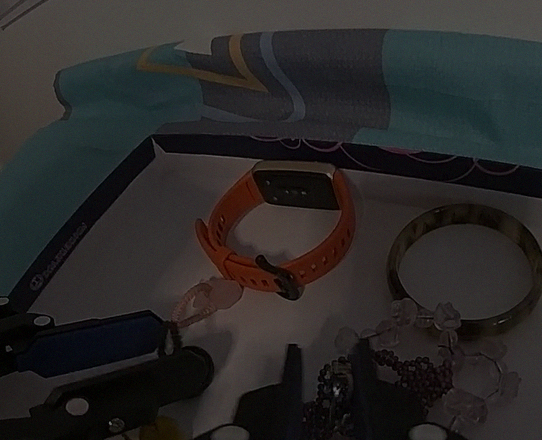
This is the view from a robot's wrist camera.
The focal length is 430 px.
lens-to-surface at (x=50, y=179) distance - 13.6 inches
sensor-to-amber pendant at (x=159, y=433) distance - 5.2 inches
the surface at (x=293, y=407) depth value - 3.4 inches
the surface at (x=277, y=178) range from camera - 7.7 inches
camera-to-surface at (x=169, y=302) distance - 7.4 inches
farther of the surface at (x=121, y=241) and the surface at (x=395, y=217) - The surface at (x=121, y=241)
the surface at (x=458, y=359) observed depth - 4.7 inches
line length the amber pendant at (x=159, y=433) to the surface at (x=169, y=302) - 2.6 inches
